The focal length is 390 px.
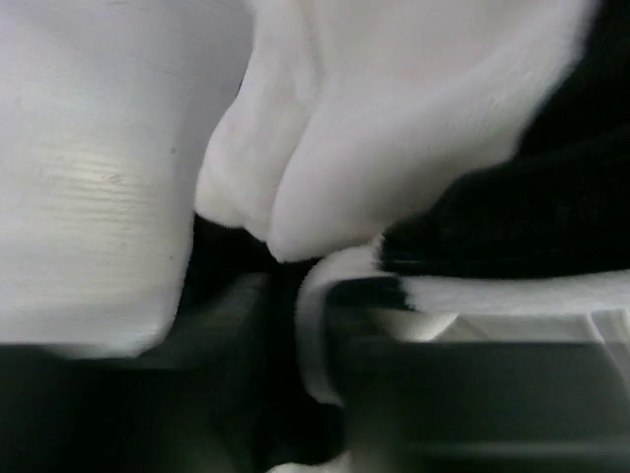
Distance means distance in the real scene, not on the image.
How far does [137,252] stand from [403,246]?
0.462ft

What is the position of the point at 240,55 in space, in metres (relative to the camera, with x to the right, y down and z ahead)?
(-0.038, -0.104, 0.218)

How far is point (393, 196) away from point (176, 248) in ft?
0.435

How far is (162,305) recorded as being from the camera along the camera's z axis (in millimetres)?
196

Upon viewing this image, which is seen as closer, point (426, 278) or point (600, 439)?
point (600, 439)

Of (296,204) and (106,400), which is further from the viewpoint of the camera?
(296,204)

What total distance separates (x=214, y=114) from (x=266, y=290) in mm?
117

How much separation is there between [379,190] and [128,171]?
0.135 metres

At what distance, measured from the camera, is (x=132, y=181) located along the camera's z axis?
0.615ft

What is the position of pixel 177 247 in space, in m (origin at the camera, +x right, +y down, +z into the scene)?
(-0.067, 0.004, 0.200)

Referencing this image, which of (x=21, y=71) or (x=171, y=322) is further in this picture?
(x=171, y=322)

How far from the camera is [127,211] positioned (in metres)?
0.186

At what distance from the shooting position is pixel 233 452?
9.8cm

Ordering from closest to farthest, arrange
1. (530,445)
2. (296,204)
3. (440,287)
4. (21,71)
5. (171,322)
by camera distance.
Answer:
(530,445) < (440,287) < (296,204) < (21,71) < (171,322)

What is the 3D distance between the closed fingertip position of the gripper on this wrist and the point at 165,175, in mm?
95

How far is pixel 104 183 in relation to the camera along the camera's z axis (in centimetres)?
18.1

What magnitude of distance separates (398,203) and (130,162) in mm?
140

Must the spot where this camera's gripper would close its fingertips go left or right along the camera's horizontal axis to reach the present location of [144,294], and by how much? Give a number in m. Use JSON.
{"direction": "left", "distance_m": 0.076}

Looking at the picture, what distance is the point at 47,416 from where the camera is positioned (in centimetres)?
3.5

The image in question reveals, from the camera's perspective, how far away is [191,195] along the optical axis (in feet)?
0.669

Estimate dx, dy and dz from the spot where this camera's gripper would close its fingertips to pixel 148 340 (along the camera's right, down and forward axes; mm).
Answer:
(-75, 33, 43)

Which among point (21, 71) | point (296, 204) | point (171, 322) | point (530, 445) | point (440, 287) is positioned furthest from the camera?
point (171, 322)

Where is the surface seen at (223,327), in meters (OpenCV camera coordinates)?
(-0.020, 0.021, 0.094)

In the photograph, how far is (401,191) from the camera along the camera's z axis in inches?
4.06

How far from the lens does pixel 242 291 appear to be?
12.5cm

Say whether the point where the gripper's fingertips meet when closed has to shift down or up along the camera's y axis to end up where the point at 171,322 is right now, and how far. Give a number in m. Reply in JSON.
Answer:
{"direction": "down", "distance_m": 0.026}
